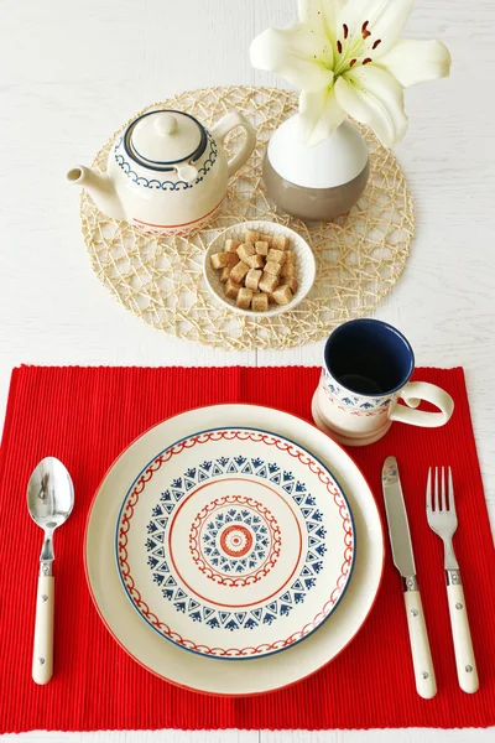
Q: Quick check: how far is the beige dinner plate at 198,663 from the woven round placemat at 180,260? Reply in plain English.
A: The distance is about 42.9 cm.
Q: Tell me if the beige dinner plate at 198,663 would slide into a 40 cm opening without touching the sides.
A: Yes.
Q: At what distance from the camera does the knife appear? Reply in plain English.
A: The camera is 94.6 cm from the knife.
